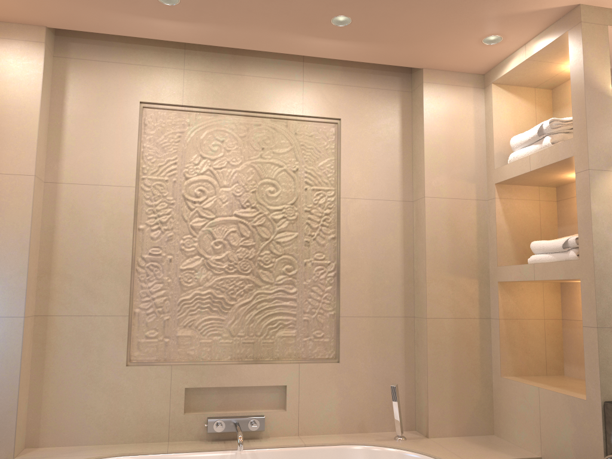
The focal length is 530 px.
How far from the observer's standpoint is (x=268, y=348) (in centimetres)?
274

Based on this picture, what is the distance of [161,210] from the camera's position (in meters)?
2.70

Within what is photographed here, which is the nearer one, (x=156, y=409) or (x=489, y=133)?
(x=156, y=409)

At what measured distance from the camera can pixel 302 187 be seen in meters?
2.88

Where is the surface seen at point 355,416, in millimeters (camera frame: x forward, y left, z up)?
(2767, -257, -975)

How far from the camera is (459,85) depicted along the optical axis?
2.96 m

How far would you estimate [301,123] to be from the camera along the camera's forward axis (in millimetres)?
2915

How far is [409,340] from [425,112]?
4.10 feet

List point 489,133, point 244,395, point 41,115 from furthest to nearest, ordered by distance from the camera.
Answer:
point 489,133
point 244,395
point 41,115

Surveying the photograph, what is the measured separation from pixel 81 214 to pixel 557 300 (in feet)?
8.22

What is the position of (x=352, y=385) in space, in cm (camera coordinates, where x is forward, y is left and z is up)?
(278, -24, -82)

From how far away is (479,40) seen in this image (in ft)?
8.50

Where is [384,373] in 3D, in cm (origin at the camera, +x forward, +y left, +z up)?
(283, -42, -77)

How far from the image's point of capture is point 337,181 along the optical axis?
2.91 metres

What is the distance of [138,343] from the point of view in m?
2.60

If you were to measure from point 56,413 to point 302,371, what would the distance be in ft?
3.88

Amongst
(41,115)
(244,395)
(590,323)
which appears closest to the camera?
(590,323)

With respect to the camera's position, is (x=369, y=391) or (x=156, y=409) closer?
(x=156, y=409)

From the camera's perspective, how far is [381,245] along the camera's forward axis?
9.54 feet

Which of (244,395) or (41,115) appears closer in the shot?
(41,115)

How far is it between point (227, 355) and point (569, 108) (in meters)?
2.23

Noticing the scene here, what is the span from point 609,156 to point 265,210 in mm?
1615

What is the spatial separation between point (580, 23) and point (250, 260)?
1.86 m
